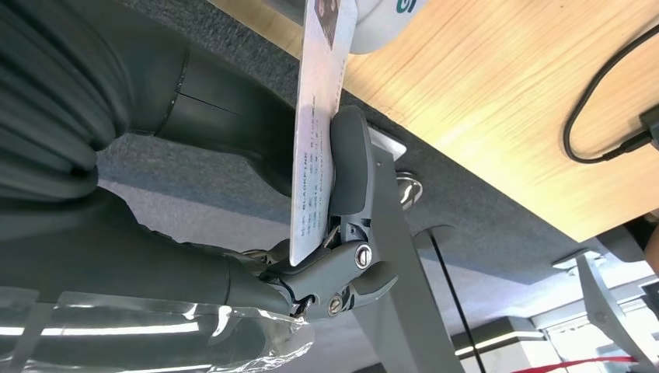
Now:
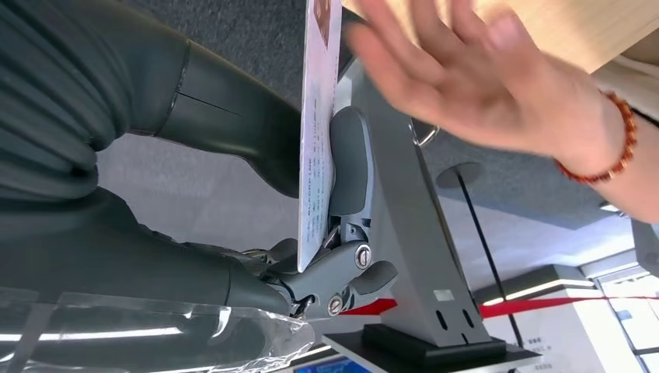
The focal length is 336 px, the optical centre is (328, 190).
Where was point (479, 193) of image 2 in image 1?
[449, 252]
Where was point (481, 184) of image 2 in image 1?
[451, 244]
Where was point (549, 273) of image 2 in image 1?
[505, 324]
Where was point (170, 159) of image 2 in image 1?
[139, 216]
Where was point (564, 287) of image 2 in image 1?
[518, 340]
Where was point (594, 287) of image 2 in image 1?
[544, 338]
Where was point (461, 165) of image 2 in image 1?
[436, 227]
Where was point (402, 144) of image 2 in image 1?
[396, 217]
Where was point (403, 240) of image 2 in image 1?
[407, 325]
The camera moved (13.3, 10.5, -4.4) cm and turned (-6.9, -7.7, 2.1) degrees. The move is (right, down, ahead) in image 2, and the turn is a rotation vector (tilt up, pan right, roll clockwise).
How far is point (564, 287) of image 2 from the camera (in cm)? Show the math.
Same point in image 1: (518, 340)
Lens distortion: small
Corrected for the turn = (518, 340) rotated by (6.9, 7.7, -2.1) degrees = (577, 297)
Disparity in x = 577 - 564 = 13 px
Pixels from centre = 577 - 328 = 249 px
Depth = (focal length * move right - pixels from centre * move ahead) / disparity = (336 * 13.3 - 249 * (-4.4)) / 13 = (4468.8 - (-1095.6)) / 13 = 5564.4 / 13 = 428.0 cm
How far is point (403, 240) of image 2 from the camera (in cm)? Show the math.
Same point in image 1: (407, 325)
Lens distortion: small
Corrected for the turn = (407, 325) rotated by (6.9, 7.7, -2.1) degrees = (457, 281)
Disparity in x = 457 - 403 = 54 px
Pixels from centre = 457 - 328 = 129 px
Depth = (focal length * move right - pixels from centre * move ahead) / disparity = (336 * 13.3 - 129 * (-4.4)) / 54 = (4468.8 - (-567.6)) / 54 = 5036.4 / 54 = 93.3 cm
